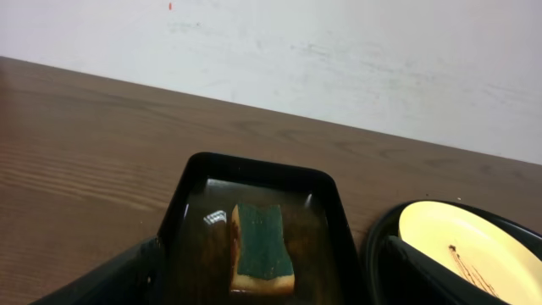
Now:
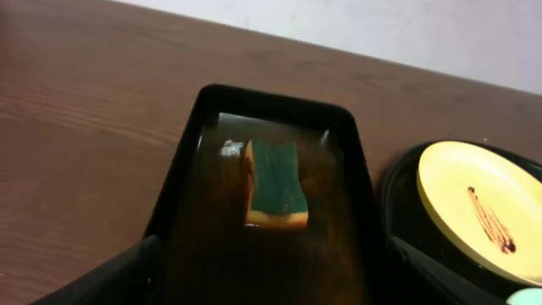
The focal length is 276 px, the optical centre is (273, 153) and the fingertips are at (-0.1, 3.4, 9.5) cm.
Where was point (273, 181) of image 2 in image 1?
[259, 245]
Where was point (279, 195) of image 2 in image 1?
[265, 258]
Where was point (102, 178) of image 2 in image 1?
[85, 245]
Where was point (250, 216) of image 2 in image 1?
[236, 281]
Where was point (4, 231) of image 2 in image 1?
out of view
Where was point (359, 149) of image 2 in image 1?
[341, 211]
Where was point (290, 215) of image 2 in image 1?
[276, 279]
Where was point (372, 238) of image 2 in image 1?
[359, 301]
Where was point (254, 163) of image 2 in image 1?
[240, 226]
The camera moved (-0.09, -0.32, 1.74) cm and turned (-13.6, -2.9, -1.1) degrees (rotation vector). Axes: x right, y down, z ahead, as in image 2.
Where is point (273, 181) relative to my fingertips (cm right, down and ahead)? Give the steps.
Same point in image 1: (259, 245)
Lens distortion: small
Without the rotation = (259, 245) rotated by (13.6, 2.9, 1.1) degrees = (272, 176)
Disparity in y = 176 - 181 = -5 px, too small to triangulate
Depth ≈ 25.8 cm
Right of the camera = (x - centre x) * depth / focal length = (273 - 273) * 25.8 / 276 = 0.0 cm
Down from the camera = (y - centre y) * depth / focal length = (181 - 153) * 25.8 / 276 = 2.6 cm
Offset = (right, down, depth) - fingertips = (0.0, 2.6, 25.8) - (-0.1, 3.4, 9.5) = (0.1, -0.8, 16.3) cm
Between the fingers? no
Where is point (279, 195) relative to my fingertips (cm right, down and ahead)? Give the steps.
Same point in image 1: (265, 258)
Lens distortion: small
Without the rotation = (265, 258) rotated by (13.6, 2.9, 1.1) degrees = (278, 188)
Disparity in y = 188 - 195 = -7 px, too small to triangulate
Depth ≈ 25.0 cm
Right of the camera = (x - centre x) * depth / focal length = (279 - 273) * 25.0 / 276 = 0.5 cm
Down from the camera = (y - centre y) * depth / focal length = (195 - 153) * 25.0 / 276 = 3.8 cm
Offset = (right, down, depth) - fingertips = (0.5, 3.8, 25.0) - (-0.1, 3.4, 9.5) = (0.6, 0.4, 15.5) cm
Between the fingers? no
